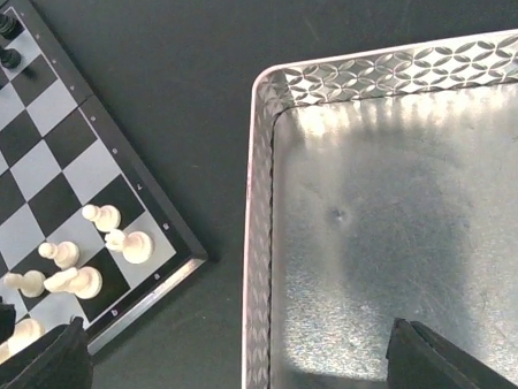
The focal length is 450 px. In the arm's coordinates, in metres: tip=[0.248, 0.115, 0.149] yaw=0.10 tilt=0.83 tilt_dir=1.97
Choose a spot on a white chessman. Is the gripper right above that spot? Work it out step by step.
White chessman: pixel (106, 218)
Where the gripper would land: (323, 345)
Error right in the picture ≈ -0.116 m
Error up in the picture ≈ 0.069 m
Picture right, in the arm's axes = (cos(yaw), sin(yaw)) = (cos(0.10), sin(0.10)) = (0.995, 0.100)
Picture up, in the arm's axes = (-sin(yaw), cos(yaw)) = (-0.100, 0.995)
Move = error right · picture right + error up · picture up = -0.116 · (0.995, 0.100) + 0.069 · (-0.100, 0.995) = (-0.122, 0.057) m
Target = tip + move = (0.248, 0.115) + (-0.122, 0.057) = (0.126, 0.172) m
Length of the move = √((-0.122)² + 0.057²) = 0.135 m
Lined up (within 0.02 m)? 0.135 ≥ 0.02, so no
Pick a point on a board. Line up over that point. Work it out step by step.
Board: pixel (35, 150)
Where the gripper would land: (323, 345)
Error right in the picture ≈ -0.182 m
Error up in the picture ≈ 0.123 m
Picture right, in the arm's axes = (cos(yaw), sin(yaw)) = (cos(0.10), sin(0.10)) = (0.995, 0.100)
Picture up, in the arm's axes = (-sin(yaw), cos(yaw)) = (-0.100, 0.995)
Move = error right · picture right + error up · picture up = -0.182 · (0.995, 0.100) + 0.123 · (-0.100, 0.995) = (-0.193, 0.104) m
Target = tip + move = (0.248, 0.115) + (-0.193, 0.104) = (0.055, 0.219) m
Length of the move = √((-0.193)² + 0.104²) = 0.219 m
Lined up already (within 0.02 m)? 0.219 ≥ 0.02, so no
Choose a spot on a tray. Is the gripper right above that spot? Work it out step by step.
Tray: pixel (433, 201)
Where the gripper would land: (323, 345)
Error right in the picture ≈ 0.058 m
Error up in the picture ≈ 0.069 m
Picture right, in the arm's axes = (cos(yaw), sin(yaw)) = (cos(0.10), sin(0.10)) = (0.995, 0.100)
Picture up, in the arm's axes = (-sin(yaw), cos(yaw)) = (-0.100, 0.995)
Move = error right · picture right + error up · picture up = 0.058 · (0.995, 0.100) + 0.069 · (-0.100, 0.995) = (0.051, 0.074) m
Target = tip + move = (0.248, 0.115) + (0.051, 0.074) = (0.299, 0.189) m
Length of the move = √(0.051² + 0.074²) = 0.090 m
Lined up (within 0.02 m)? 0.090 ≥ 0.02, so no
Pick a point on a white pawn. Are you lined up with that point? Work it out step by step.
White pawn: pixel (65, 253)
Where the gripper would land: (323, 345)
Error right in the picture ≈ -0.143 m
Error up in the picture ≈ 0.050 m
Picture right, in the arm's axes = (cos(yaw), sin(yaw)) = (cos(0.10), sin(0.10)) = (0.995, 0.100)
Picture up, in the arm's axes = (-sin(yaw), cos(yaw)) = (-0.100, 0.995)
Move = error right · picture right + error up · picture up = -0.143 · (0.995, 0.100) + 0.050 · (-0.100, 0.995) = (-0.147, 0.035) m
Target = tip + move = (0.248, 0.115) + (-0.147, 0.035) = (0.101, 0.150) m
Length of the move = √((-0.147)² + 0.035²) = 0.151 m
Lined up (within 0.02 m)? 0.151 ≥ 0.02, so no
